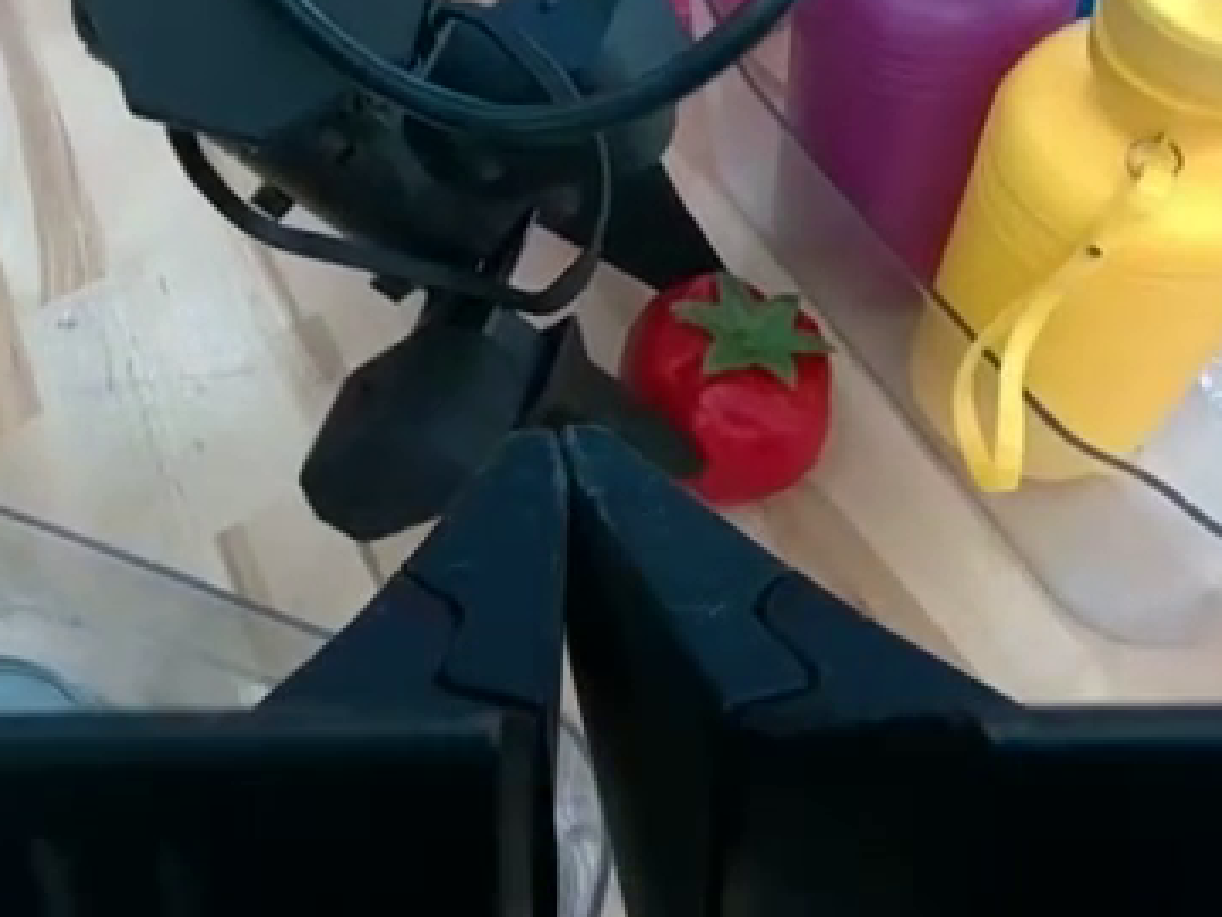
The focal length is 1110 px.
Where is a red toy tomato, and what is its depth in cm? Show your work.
Location: (724, 354)
Edges: (679, 287), (799, 480)
Size in pixels = √((799 − 679)² + (480 − 287)²) = 227 px
Actual size ≈ 6.7 cm
Distance = focal length × actual size ÷ size in pixels = 1110 × 6.7 ÷ 227 = 32.8 cm
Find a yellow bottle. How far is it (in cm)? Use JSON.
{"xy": [1152, 195], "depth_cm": 22.8}
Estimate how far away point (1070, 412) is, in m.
0.290
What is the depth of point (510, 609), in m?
0.069
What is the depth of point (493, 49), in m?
0.241
